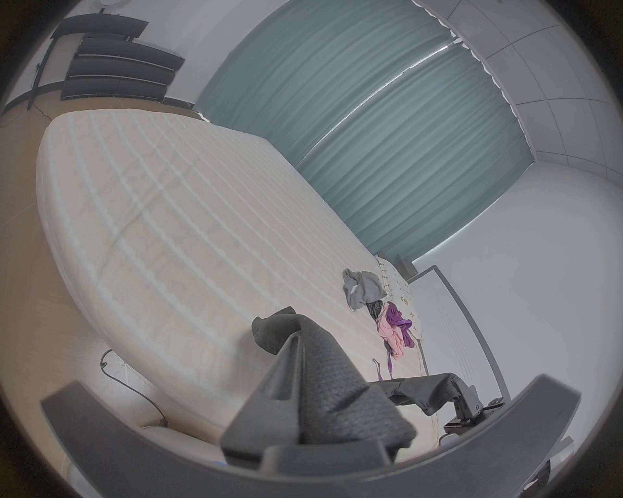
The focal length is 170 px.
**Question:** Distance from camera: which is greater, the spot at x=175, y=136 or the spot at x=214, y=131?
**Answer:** It's the spot at x=214, y=131.

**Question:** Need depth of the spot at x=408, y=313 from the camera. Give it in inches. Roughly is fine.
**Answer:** 40 in or so.

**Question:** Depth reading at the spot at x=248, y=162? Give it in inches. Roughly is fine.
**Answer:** 29 in or so.

